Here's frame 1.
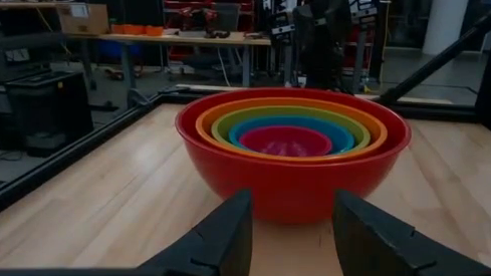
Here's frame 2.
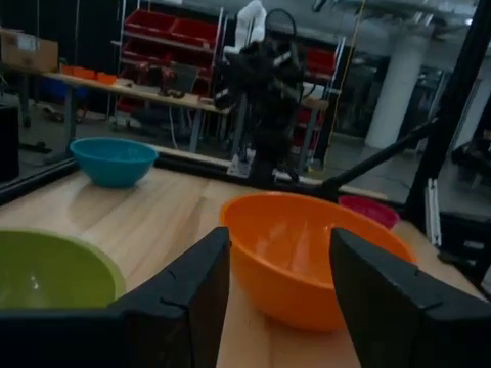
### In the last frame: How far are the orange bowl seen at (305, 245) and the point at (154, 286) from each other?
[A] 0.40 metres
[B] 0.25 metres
A

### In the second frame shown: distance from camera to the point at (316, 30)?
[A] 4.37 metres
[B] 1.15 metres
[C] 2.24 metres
A

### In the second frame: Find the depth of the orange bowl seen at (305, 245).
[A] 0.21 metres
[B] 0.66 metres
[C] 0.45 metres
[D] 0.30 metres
C

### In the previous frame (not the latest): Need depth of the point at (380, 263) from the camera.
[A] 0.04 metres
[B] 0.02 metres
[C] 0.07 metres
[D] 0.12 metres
C

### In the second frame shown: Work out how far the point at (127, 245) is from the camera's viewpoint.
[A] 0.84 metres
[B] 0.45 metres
B

